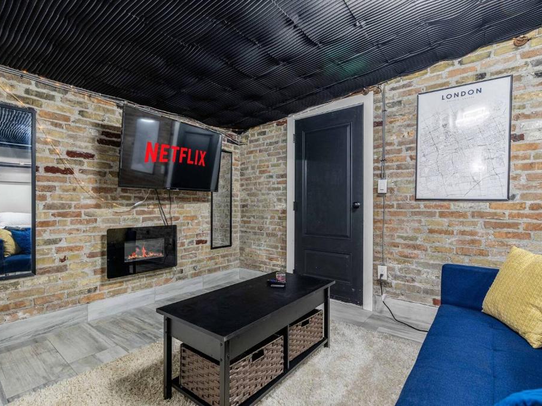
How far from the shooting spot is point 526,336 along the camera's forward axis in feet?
4.93

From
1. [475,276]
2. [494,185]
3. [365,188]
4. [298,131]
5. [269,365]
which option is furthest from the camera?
[298,131]

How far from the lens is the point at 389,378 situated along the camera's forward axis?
1.82 meters

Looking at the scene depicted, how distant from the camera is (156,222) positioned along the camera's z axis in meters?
3.35

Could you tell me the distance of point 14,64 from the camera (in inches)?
89.0

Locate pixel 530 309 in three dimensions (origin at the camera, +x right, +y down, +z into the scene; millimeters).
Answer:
(1391, 571, 1536)

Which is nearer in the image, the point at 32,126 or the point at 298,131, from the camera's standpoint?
the point at 32,126

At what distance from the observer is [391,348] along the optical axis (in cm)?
218

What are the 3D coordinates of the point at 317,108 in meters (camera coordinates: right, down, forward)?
(0.56, -1.15, 3.44)

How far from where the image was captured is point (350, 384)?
1.75 metres

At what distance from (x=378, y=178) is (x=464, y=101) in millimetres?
971

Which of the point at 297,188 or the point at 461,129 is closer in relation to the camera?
the point at 461,129

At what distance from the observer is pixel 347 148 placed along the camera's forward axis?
3161 mm

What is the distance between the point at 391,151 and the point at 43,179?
10.7ft

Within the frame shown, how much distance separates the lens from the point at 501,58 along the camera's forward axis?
2.33 m

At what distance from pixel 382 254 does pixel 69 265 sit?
306 cm

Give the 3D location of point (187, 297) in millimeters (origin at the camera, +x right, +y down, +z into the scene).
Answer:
(-1031, 1162, 3477)

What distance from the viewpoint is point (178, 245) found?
11.7 feet

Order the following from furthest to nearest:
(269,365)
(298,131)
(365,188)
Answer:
(298,131) → (365,188) → (269,365)

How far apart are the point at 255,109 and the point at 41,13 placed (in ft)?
7.06

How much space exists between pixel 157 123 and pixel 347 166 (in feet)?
6.73

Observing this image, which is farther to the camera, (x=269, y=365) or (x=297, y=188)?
(x=297, y=188)

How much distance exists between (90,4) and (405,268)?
3.23 meters
